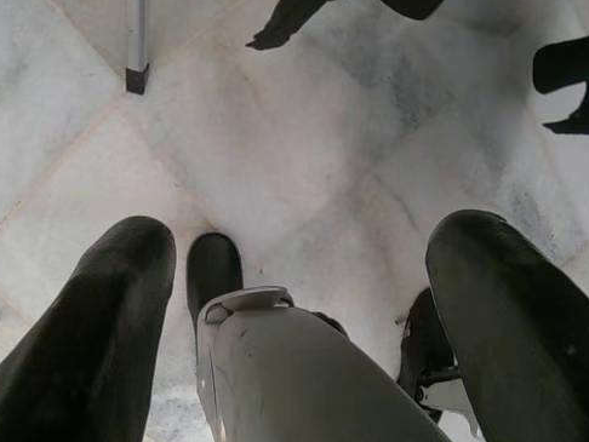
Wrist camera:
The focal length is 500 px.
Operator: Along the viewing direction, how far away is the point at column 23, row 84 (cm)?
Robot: about 57.9 cm
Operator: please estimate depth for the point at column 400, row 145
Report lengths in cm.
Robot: about 66.8 cm
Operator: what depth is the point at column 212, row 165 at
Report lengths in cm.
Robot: about 62.5 cm
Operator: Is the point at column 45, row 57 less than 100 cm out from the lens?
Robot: yep
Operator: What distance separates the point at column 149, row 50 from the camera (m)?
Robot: about 0.600 m
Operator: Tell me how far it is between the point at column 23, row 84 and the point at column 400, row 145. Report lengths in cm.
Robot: about 48.2 cm
